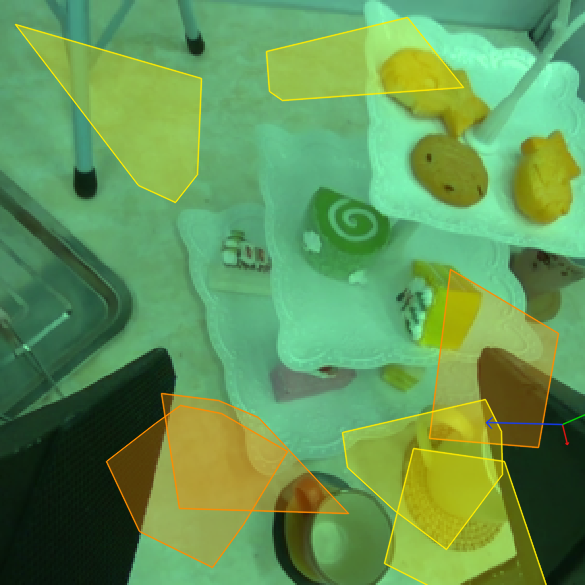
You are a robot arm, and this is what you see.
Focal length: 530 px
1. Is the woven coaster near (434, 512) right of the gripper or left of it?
Right.
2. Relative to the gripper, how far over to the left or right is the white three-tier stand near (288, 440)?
Left: 3.0 centimetres.
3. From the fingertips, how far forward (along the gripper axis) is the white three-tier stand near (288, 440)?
10.1 centimetres.
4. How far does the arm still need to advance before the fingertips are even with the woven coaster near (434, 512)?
6.4 centimetres.
